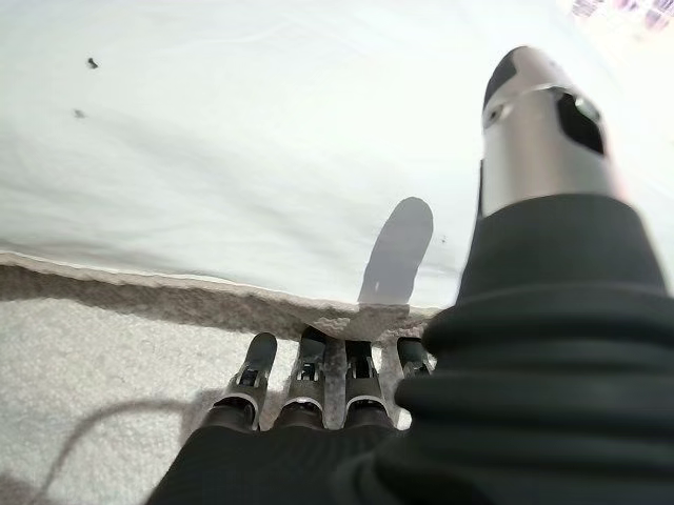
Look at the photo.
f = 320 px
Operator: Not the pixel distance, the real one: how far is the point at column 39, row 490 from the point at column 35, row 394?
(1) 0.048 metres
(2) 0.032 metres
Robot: 2
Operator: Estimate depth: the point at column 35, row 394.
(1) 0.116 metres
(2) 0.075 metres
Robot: 1
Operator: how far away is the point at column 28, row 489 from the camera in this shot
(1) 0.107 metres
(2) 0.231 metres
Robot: 1
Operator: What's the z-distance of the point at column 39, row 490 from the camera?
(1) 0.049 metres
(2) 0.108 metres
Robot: 2
